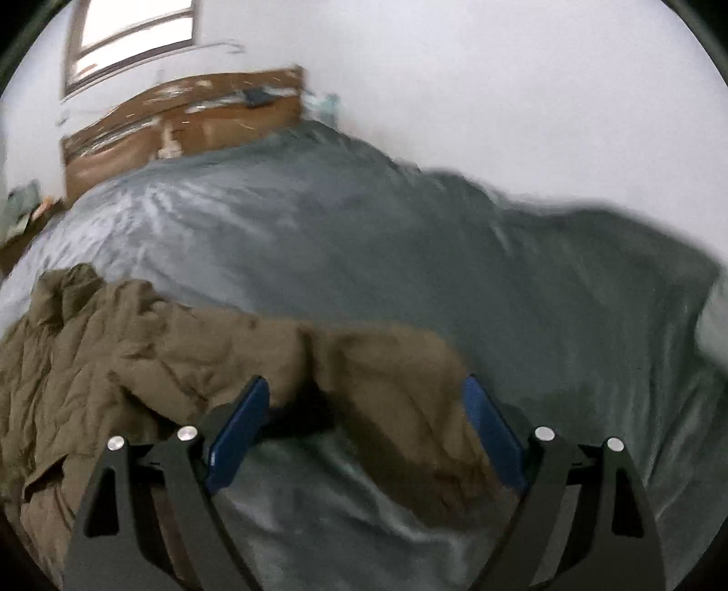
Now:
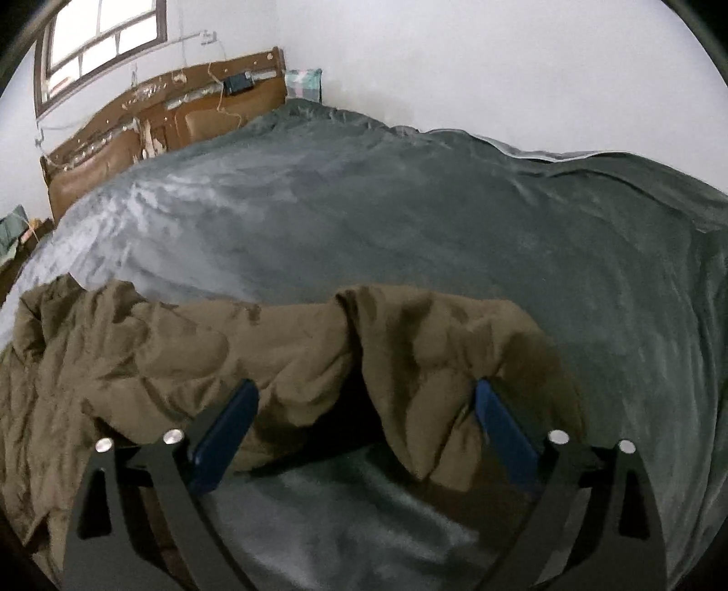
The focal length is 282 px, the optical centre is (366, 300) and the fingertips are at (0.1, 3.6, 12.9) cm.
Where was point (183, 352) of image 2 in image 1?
[196, 346]
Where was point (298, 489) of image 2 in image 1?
[272, 457]
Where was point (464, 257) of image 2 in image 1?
[430, 296]
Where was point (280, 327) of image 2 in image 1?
[273, 337]
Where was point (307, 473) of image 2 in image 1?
[279, 445]
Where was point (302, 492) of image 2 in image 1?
[274, 459]
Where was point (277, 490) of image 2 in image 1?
[256, 456]
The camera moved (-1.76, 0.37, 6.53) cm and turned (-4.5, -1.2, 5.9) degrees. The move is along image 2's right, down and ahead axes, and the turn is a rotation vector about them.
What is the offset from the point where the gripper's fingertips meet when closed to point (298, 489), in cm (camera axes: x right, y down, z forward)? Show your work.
Same point in image 1: (272, 457)
Lens distortion: large, but it mostly cancels out here
Corrected for the turn = (272, 457) rotated by (4.5, 1.2, -5.9) degrees = (297, 436)
Disparity in y = 436 − 489 = -53 px
Pixels from centre = 436 − 300 = 136 px
Depth = (focal length × move down − pixels from centre × move ahead) / disparity = (282 × 0.37 − 136 × 6.53) / (-53) = (104.34 − 888.08) / (-53) = -783.74 / (-53) = 14.8 cm
Right of the camera ≈ -4.4 cm
Down from the camera ≈ 12.2 cm
Offset = (right, down, depth) − fingertips = (-4.4, 12.2, 14.8) − (0.1, 3.6, 12.9) = (-4.5, 8.6, 1.9) cm
Would closing now pinch that exact spot? no
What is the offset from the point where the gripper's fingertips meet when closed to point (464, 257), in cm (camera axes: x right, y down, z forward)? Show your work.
Same point in image 1: (430, 296)
Lens distortion: too large to triangulate
Depth ≈ 29.3 cm
Right of the camera ≈ 10.7 cm
Down from the camera ≈ -4.7 cm
Offset = (right, down, depth) − fingertips = (10.7, -4.7, 29.3) − (0.1, 3.6, 12.9) = (10.6, -8.3, 16.4) cm
Would closing now pinch that exact spot? no
